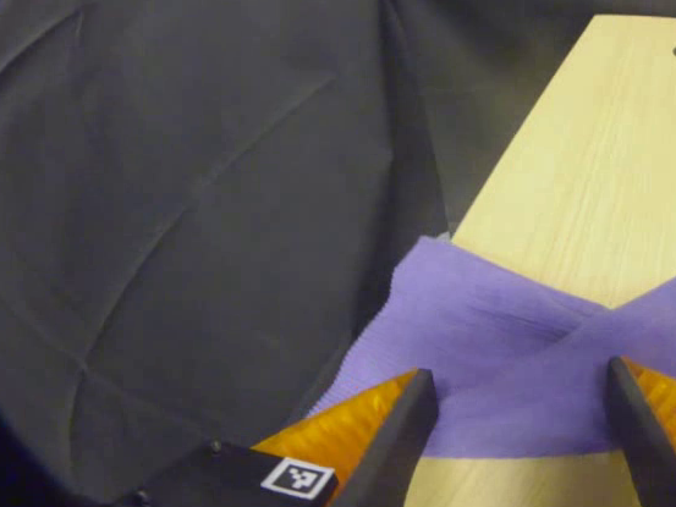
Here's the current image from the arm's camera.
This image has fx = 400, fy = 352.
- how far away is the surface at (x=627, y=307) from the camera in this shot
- 135 mm
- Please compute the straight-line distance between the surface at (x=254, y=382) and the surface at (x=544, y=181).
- 638 mm
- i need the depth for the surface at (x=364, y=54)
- 656 mm
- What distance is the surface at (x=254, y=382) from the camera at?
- 681 mm
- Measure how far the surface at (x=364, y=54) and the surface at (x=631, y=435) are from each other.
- 752 mm
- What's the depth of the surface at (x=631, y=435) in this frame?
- 88 mm
